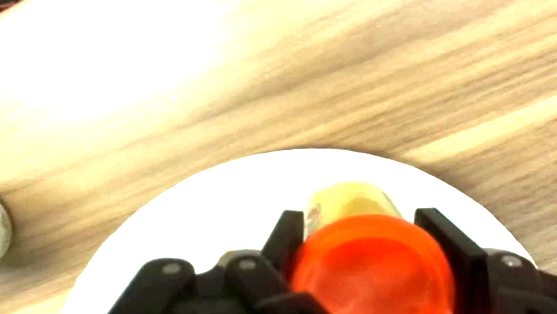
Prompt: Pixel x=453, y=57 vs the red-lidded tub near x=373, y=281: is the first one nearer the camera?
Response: no

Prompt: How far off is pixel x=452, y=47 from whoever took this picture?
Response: I'd estimate 18.7 cm.

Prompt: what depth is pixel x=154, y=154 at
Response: Roughly 20.5 cm.

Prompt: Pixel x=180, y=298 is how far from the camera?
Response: Approximately 10.9 cm.

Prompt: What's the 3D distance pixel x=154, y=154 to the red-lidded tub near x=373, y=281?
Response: Roughly 11.0 cm in a straight line.

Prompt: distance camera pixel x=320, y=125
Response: Looks like 19.8 cm.

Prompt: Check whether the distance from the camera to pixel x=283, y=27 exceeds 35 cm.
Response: no

